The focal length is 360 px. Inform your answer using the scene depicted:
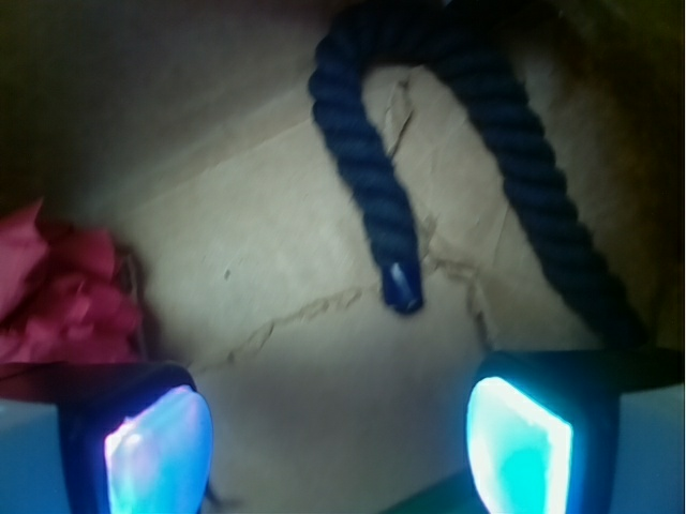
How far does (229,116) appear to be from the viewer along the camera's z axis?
0.125 metres

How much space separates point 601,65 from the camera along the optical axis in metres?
0.104

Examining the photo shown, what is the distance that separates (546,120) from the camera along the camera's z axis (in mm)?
115

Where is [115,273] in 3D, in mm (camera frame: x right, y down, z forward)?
(-64, 4, 104)

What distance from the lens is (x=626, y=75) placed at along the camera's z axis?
9.8 centimetres

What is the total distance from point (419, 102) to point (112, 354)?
125 mm

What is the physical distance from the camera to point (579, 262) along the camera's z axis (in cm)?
10.9

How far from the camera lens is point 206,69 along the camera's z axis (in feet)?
0.384

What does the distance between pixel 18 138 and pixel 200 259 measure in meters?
0.070

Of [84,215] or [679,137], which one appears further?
[84,215]

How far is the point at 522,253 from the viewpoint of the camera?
119 mm

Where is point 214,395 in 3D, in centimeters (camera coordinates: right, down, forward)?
(-3.7, 4.4, 11.6)

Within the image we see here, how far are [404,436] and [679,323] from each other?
0.101 meters

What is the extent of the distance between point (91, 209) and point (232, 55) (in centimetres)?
7.4

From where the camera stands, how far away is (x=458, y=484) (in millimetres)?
111

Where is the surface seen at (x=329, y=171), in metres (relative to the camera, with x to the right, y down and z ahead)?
(0.001, -0.031, 0.123)

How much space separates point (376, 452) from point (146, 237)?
10.7 cm

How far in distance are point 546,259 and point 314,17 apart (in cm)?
11.3

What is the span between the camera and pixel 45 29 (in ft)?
0.280
